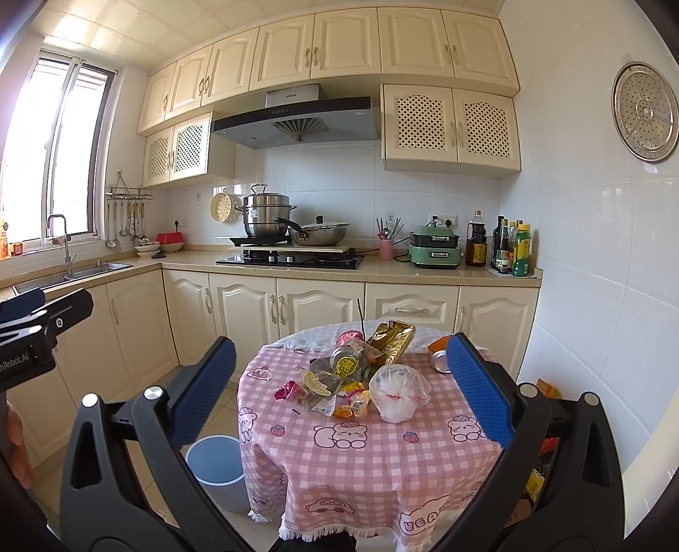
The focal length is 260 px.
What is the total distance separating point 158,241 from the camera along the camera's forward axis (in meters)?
1.669

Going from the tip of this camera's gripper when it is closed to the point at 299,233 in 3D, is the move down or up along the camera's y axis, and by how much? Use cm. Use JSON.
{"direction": "up", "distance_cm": 17.8}

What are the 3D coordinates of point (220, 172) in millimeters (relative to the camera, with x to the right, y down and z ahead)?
(-827, -614, 1588)

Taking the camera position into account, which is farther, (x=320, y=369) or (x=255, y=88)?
(x=255, y=88)

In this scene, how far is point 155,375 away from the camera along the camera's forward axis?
1.212 meters

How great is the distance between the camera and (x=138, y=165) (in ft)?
4.957

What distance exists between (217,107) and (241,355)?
1.521 metres

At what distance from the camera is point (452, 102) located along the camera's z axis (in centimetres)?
110.9

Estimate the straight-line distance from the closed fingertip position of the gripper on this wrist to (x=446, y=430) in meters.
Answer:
0.337

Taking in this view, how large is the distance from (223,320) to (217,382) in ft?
4.436

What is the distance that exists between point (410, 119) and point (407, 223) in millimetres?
632

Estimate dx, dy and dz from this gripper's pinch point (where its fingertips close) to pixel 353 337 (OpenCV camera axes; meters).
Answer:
(0.023, 0.117, 0.390)

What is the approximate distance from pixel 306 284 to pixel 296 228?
0.273 metres

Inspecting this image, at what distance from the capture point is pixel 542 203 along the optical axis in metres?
0.909

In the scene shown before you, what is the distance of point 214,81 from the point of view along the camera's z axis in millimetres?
1229

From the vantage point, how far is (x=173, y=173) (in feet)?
4.973

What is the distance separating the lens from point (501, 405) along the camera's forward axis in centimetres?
6.2

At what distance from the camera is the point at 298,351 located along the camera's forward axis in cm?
59.7

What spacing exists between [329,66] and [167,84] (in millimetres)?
1314

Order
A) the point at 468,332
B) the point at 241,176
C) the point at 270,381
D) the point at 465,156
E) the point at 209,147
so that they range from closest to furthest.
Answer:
the point at 270,381
the point at 468,332
the point at 465,156
the point at 209,147
the point at 241,176

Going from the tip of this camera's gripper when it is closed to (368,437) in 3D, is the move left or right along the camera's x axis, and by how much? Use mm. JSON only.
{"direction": "right", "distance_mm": 39}

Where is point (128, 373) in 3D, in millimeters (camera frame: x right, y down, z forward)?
(-1192, 624, 1001)

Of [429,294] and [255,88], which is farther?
[255,88]

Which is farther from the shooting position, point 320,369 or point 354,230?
point 354,230

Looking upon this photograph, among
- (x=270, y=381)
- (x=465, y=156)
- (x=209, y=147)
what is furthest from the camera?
(x=209, y=147)

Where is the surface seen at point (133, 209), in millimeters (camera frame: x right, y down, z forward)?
(-1616, -407, 1535)

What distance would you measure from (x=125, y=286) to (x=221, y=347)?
4.760 feet
